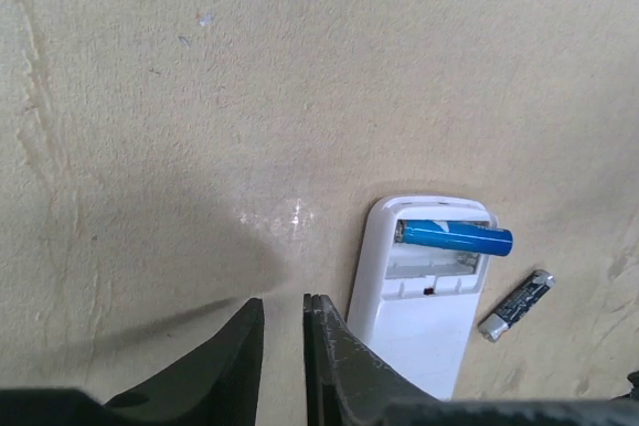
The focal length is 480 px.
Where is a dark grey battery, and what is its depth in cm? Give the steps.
Position in the image: (515, 306)
Endpoints: (484, 336), (548, 272)
Size in the image = sqrt((548 - 484)**2 + (336 - 272)**2) = 91 px
Physical size ~ 4.3 cm
Depth = focal length * physical size / size in the image = 480 * 4.3 / 91 = 22.7 cm
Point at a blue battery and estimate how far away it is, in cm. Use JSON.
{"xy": [455, 238], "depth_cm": 16.8}
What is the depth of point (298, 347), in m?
0.175
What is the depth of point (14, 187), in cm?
11.7
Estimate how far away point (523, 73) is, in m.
0.184
